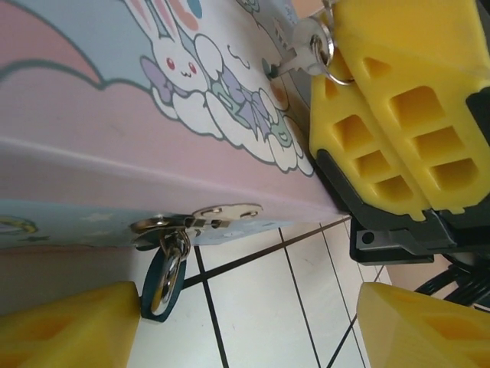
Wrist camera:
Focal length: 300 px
(1) Sweeping the key at pixel [300, 56] away from the padlock at pixel [164, 278] means moving it which way in the image, left or right?
Solution: right
(2) Looking at a see-through print of this image from the printed side, is the key at pixel [300, 56] to the right or left of the padlock at pixel [164, 278]?
Solution: right
